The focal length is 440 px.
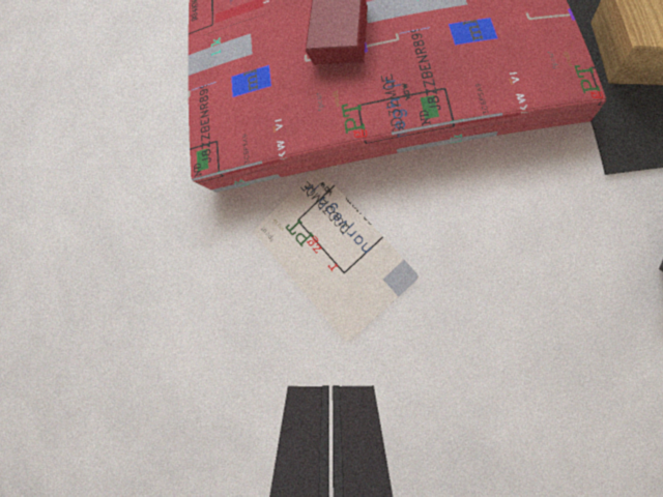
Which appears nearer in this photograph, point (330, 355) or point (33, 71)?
point (330, 355)

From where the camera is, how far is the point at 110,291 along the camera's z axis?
28.4 cm

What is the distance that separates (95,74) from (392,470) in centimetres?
36.8

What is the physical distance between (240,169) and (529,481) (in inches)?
9.38

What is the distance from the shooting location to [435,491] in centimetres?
21.8

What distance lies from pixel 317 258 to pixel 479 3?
17.3 cm

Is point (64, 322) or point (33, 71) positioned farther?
point (33, 71)

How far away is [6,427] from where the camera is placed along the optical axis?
30.3 centimetres

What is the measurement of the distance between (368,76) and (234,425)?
0.709 feet

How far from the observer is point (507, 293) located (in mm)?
222

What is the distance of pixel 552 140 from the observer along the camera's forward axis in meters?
0.224

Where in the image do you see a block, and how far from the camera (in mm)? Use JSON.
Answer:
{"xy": [337, 31], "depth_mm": 211}

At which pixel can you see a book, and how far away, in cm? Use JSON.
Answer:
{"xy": [382, 97], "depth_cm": 21.9}

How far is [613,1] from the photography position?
18.0 cm

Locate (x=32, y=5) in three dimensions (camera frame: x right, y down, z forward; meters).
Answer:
(-0.335, -0.274, 0.364)

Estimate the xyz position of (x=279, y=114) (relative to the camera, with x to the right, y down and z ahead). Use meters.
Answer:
(-0.028, -0.073, 0.232)

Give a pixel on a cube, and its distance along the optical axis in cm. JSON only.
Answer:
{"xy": [642, 40], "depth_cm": 17.1}

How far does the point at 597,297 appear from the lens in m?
0.209

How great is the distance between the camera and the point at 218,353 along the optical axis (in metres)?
0.258

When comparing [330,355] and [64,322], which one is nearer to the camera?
[330,355]
